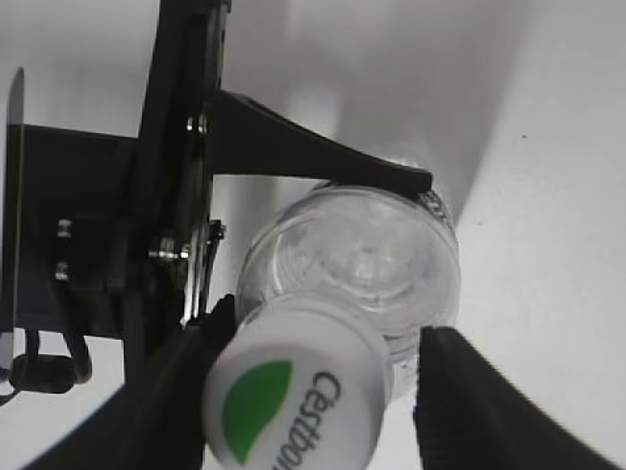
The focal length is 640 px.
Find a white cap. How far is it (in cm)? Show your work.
Position in the image: (297, 389)
Endpoints: (212, 369), (382, 417)
Span in the image = √((382 − 212)² + (417 − 369)²) = 177 px
True span ≈ 2.8 cm
Depth = focal length × true span / span in the image = 640 × 2.8 / 177 = 10.1 cm
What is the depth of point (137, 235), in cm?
16.5
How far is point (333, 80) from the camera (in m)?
0.272
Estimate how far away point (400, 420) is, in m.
0.307
